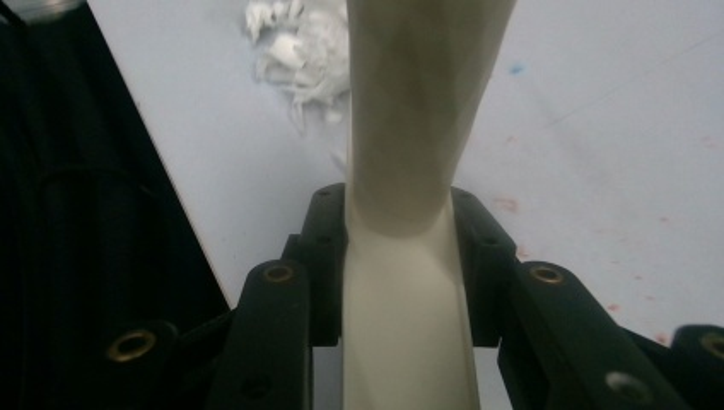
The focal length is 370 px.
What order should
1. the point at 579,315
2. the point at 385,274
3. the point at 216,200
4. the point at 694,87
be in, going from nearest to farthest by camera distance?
the point at 579,315 < the point at 385,274 < the point at 216,200 < the point at 694,87

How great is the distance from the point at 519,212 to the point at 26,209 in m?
0.29

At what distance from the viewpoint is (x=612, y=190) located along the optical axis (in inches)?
8.85

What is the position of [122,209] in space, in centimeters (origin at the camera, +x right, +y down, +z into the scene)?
(-15.1, 0.3, 23.3)

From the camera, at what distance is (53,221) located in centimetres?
21.7

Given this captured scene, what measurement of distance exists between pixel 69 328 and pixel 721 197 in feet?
1.29

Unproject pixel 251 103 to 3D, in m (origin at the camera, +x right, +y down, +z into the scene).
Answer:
(-0.063, -0.059, 0.215)

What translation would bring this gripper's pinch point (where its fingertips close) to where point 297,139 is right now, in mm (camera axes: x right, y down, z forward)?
(-45, -43, 97)

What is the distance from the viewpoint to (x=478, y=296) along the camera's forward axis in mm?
80

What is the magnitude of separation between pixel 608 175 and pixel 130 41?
0.30m

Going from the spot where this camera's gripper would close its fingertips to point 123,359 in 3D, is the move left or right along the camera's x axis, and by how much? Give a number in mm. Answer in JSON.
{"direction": "left", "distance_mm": 44}

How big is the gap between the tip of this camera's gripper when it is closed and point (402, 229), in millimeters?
21

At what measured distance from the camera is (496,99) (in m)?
0.24

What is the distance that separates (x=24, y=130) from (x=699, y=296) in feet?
1.37

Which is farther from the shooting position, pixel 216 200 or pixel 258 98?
pixel 258 98

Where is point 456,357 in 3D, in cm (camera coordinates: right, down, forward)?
(1.9, 3.0, 7.3)

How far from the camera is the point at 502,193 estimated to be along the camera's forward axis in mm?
213

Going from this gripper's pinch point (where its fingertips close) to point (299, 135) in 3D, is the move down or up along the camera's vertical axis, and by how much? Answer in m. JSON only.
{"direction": "up", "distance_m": 0.045}

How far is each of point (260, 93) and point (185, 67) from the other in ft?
0.16

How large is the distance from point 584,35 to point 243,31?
24.8cm

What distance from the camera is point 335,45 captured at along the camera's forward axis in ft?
0.78

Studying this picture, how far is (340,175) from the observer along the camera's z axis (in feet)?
0.67

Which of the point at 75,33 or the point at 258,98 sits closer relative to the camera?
the point at 258,98

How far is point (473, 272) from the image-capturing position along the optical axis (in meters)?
0.08

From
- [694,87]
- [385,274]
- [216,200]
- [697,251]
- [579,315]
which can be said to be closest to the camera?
[579,315]

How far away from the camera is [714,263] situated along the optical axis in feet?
0.70
